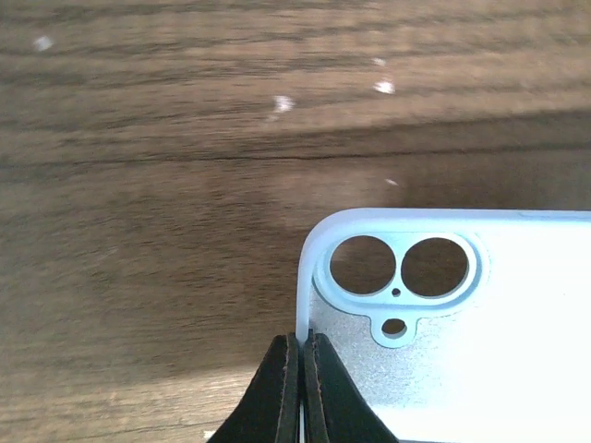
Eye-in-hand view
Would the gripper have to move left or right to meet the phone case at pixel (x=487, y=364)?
Confirmed: right.

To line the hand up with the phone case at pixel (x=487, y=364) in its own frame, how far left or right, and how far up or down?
Shift 65 mm right and 25 mm down.

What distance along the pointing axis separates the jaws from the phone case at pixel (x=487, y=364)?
I'd say 21 mm.

